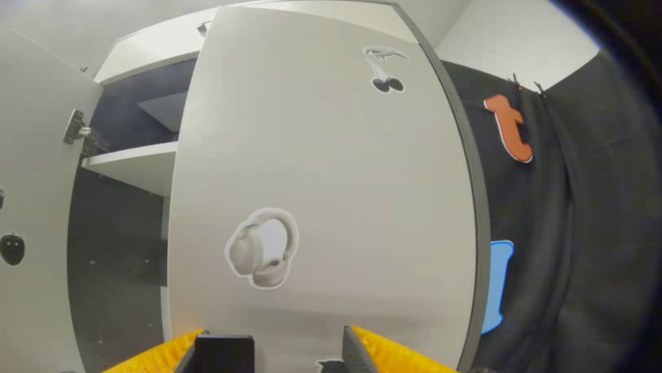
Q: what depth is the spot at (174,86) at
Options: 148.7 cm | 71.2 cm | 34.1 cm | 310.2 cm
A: 34.1 cm
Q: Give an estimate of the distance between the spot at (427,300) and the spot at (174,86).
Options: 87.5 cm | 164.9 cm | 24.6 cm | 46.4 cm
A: 46.4 cm
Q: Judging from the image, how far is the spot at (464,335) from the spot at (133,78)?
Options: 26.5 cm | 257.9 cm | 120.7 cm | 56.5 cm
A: 56.5 cm
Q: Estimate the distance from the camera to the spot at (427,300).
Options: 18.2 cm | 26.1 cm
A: 18.2 cm
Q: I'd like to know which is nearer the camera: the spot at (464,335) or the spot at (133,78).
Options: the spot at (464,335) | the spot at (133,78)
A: the spot at (464,335)
